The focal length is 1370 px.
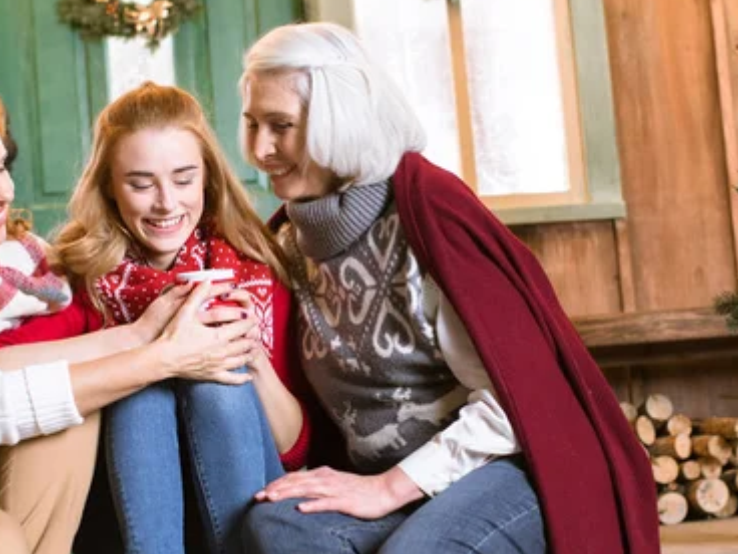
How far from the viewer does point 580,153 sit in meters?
4.52

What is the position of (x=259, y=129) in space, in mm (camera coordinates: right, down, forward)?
(-181, -244, 2282)

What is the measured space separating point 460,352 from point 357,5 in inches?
100

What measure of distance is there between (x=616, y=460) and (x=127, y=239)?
93cm

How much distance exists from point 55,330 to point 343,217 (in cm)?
55

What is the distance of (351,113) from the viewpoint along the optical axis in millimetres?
2199

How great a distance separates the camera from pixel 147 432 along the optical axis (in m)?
2.14

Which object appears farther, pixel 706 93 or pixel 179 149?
pixel 706 93

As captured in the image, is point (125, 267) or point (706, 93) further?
point (706, 93)

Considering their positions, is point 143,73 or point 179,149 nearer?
point 179,149

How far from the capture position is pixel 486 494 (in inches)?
80.2

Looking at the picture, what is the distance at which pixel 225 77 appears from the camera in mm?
4442

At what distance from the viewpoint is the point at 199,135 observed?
2373 mm

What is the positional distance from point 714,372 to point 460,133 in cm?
112

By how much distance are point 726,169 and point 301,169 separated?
2612mm

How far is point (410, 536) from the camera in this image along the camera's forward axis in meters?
1.98

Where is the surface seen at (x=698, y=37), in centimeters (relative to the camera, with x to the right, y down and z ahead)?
(109, -79, 457)

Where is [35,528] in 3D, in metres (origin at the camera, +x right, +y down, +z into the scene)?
(-0.51, 0.39, 2.09)

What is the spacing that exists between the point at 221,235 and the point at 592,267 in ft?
7.64

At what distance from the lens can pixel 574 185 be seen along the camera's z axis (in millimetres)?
4541

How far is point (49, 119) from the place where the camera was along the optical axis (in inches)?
172
